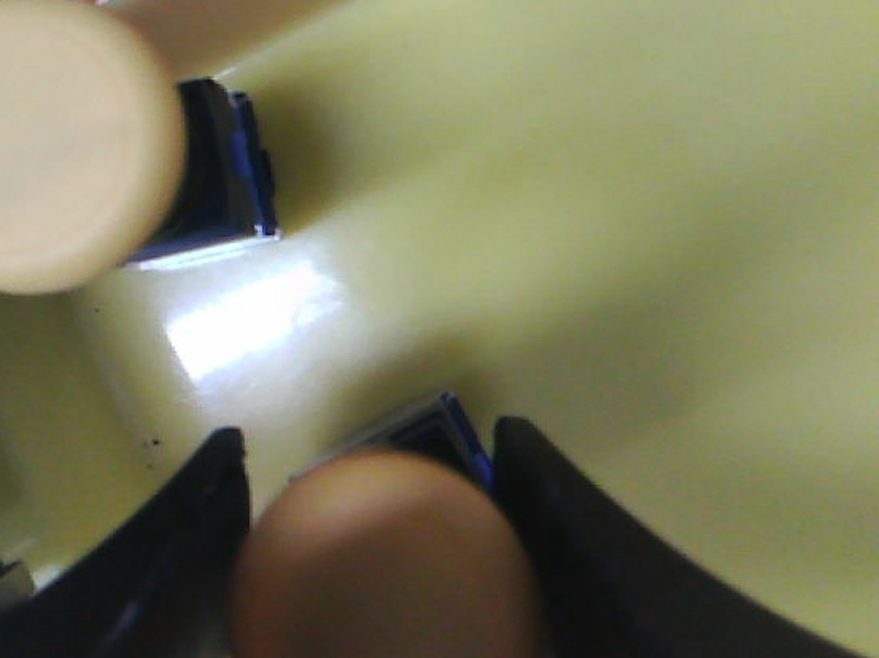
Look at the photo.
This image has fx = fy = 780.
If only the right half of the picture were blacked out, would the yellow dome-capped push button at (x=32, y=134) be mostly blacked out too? No
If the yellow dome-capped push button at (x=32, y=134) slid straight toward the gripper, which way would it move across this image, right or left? Right
